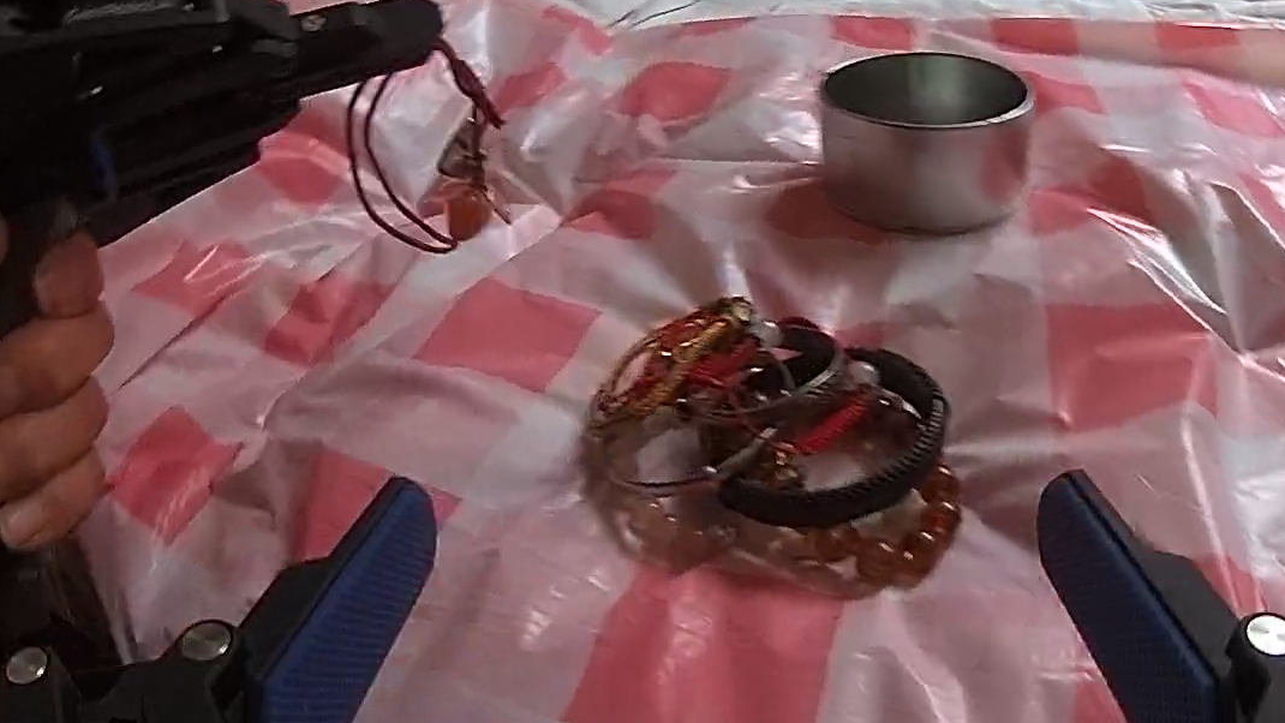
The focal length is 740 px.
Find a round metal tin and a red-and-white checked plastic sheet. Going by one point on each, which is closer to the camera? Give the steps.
Round metal tin: at (925, 154), depth: about 28.8 cm
Red-and-white checked plastic sheet: at (1273, 316), depth: about 22.4 cm
Depths: 22.4 < 28.8
Answer: red-and-white checked plastic sheet
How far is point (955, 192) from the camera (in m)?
0.296
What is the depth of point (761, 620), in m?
0.168
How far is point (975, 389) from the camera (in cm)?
22.7
